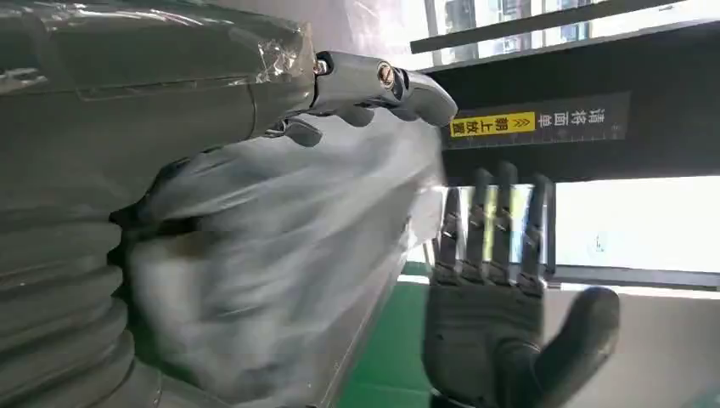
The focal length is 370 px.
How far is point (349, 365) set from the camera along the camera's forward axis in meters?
0.371

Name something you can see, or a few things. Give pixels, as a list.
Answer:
- blurred parcel (272, 254)

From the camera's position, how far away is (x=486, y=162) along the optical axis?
0.346m
